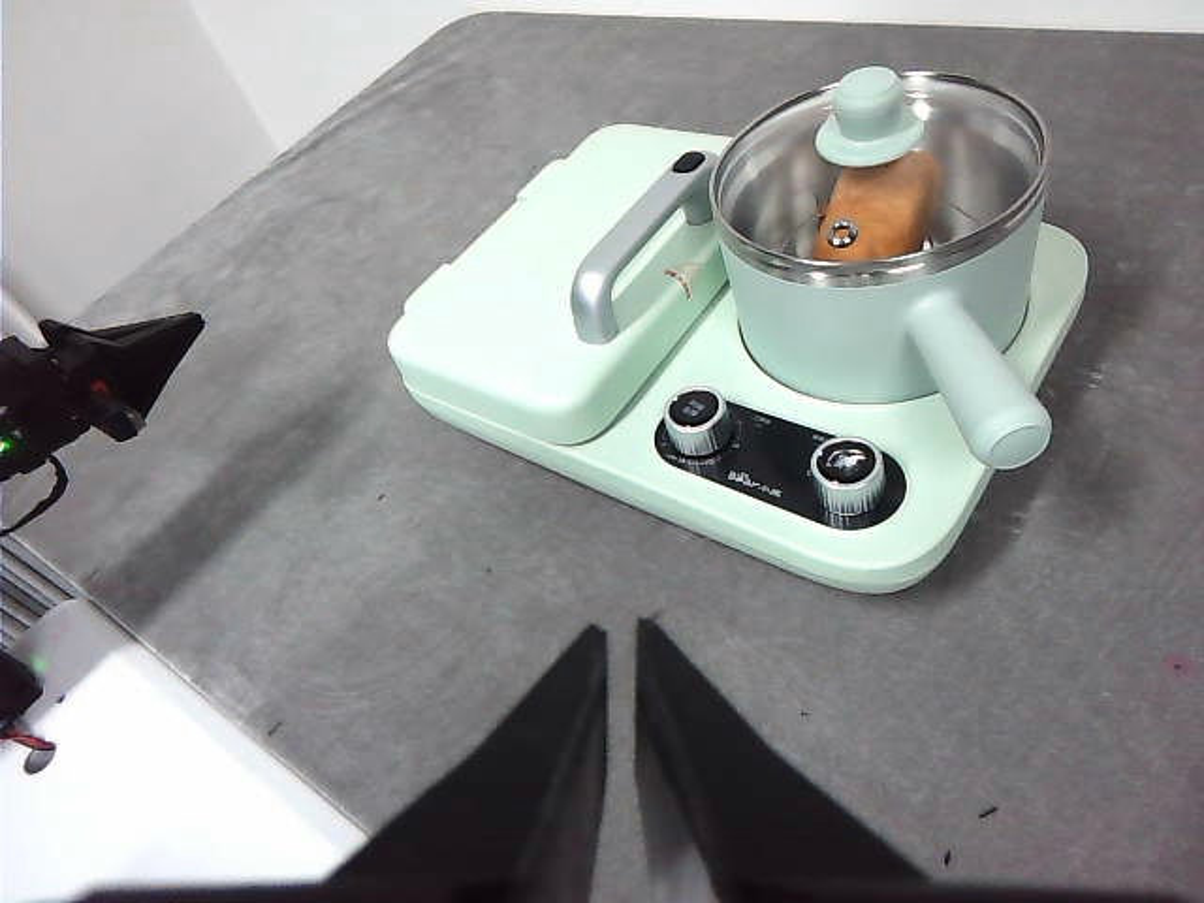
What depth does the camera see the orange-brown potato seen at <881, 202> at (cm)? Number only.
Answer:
40.4
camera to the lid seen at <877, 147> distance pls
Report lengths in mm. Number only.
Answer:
387
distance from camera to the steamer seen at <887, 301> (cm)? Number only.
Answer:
38.1
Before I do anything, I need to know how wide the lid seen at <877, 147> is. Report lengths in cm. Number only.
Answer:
9.9
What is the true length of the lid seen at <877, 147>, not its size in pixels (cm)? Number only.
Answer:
15.2
